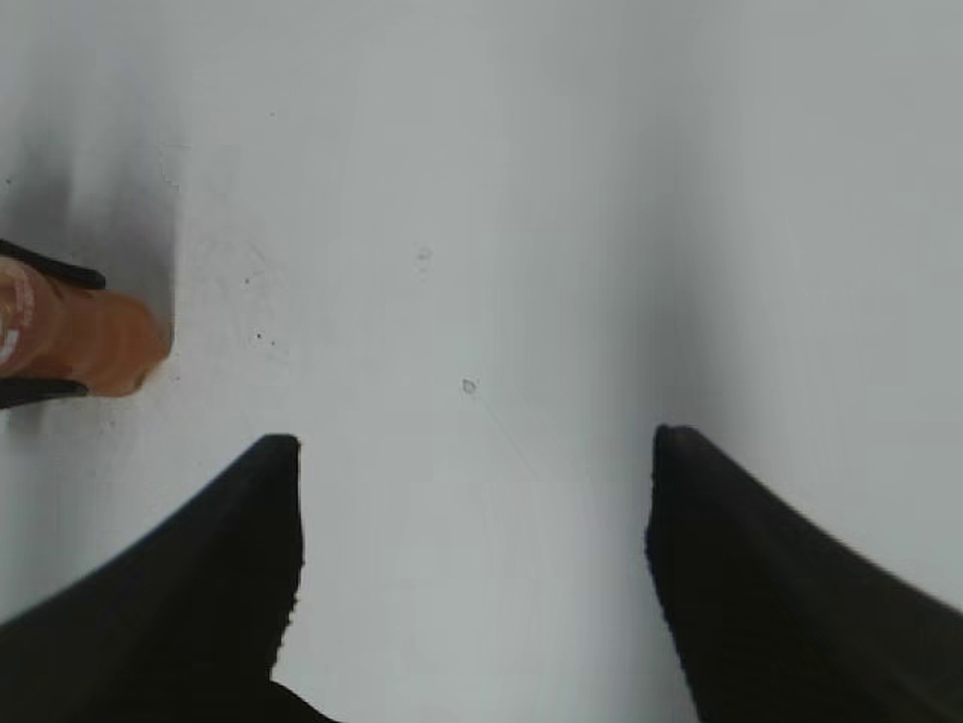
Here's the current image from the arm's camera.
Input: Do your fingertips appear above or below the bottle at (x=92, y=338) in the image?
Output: below
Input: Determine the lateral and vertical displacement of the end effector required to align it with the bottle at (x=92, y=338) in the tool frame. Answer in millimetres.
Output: 192 millimetres to the left, 86 millimetres down
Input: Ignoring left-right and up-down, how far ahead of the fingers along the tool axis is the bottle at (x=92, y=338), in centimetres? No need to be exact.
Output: 25 centimetres
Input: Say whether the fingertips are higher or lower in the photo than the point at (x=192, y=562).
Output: higher
